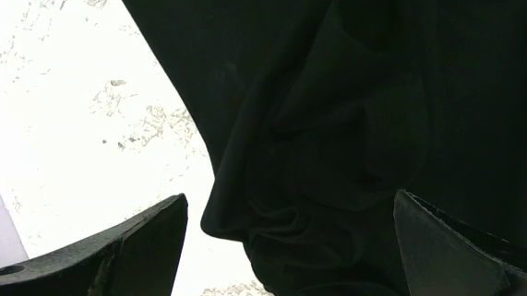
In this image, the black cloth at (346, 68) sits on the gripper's right.
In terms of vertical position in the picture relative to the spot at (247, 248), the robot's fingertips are further up.
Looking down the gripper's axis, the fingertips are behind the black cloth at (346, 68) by 4.9 centimeters.
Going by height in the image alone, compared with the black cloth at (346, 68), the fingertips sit lower.
